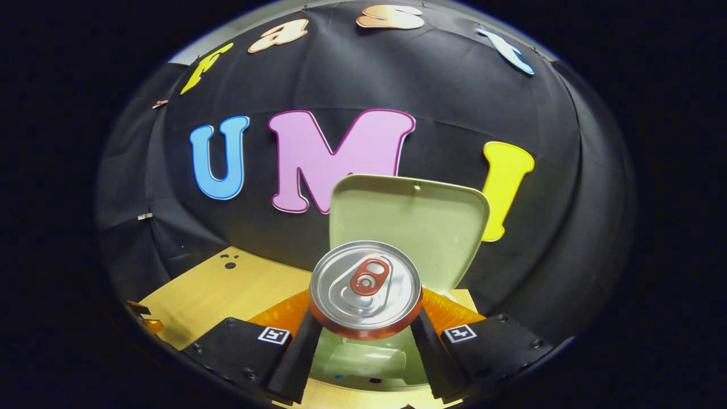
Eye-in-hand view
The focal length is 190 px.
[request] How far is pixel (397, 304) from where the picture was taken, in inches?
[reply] About 3.0 inches.
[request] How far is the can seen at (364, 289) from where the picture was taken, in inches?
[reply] About 3.2 inches.
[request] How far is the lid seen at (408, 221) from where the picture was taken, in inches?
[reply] About 7.7 inches.
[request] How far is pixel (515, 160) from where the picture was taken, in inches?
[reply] About 11.7 inches.
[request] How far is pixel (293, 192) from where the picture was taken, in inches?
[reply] About 17.5 inches.
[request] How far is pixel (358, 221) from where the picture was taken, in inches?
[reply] About 8.2 inches.
